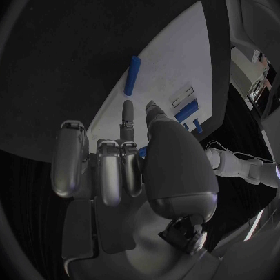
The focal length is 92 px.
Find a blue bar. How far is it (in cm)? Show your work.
Position in the image: (133, 75)
Edges: (126, 95), (137, 57)
Size in pixels = √((137 − 126)² + (95 − 57)²) = 40 px
Real size ≈ 5.3 cm
Depth = focal length × real size / size in pixels = 92 × 5.3 / 40 = 12.2 cm
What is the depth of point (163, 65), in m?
0.138
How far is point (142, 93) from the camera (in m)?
0.171
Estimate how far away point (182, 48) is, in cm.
11.9
